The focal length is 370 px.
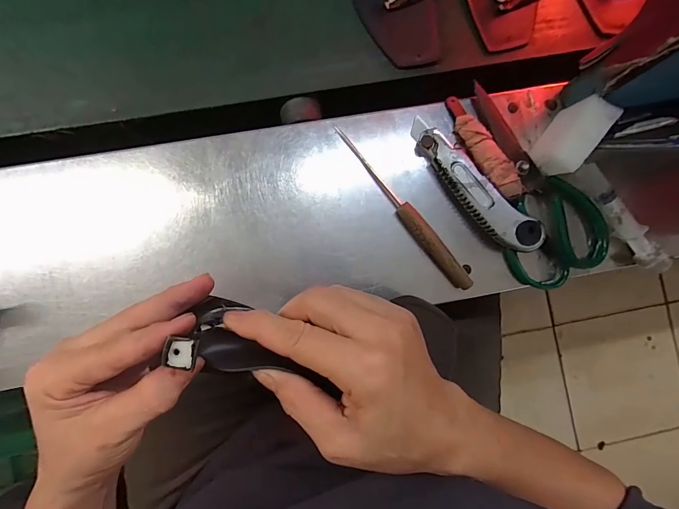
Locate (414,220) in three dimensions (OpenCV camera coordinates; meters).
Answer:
(0.070, -0.032, 0.353)

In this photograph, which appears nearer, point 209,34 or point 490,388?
point 209,34

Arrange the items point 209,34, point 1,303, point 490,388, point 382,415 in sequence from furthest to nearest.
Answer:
point 490,388 > point 209,34 > point 1,303 > point 382,415

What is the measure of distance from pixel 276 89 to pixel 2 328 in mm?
341

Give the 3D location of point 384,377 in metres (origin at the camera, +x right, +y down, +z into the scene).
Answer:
(0.021, 0.059, 0.179)

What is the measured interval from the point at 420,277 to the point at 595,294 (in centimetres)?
130.1

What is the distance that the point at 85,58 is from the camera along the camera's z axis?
0.379 m

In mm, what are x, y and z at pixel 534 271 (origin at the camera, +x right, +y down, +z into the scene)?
(199, 17, 382)

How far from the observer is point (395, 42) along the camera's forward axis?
15.41 inches

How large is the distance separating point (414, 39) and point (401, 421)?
1.233ft

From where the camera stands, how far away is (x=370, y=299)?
216 millimetres

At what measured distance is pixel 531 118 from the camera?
15.14 inches

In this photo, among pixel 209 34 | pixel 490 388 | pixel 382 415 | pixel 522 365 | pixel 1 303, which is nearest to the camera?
pixel 382 415

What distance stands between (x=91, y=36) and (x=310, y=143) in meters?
0.251

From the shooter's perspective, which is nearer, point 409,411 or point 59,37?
point 409,411

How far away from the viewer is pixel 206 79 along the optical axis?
378mm

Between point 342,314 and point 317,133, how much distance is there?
0.221 metres

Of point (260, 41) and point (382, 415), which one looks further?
point (260, 41)

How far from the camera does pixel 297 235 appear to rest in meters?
0.358

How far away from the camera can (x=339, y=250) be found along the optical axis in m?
0.360

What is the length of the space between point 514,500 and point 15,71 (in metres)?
0.544

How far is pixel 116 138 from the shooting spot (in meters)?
0.362

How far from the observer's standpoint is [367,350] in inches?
7.23
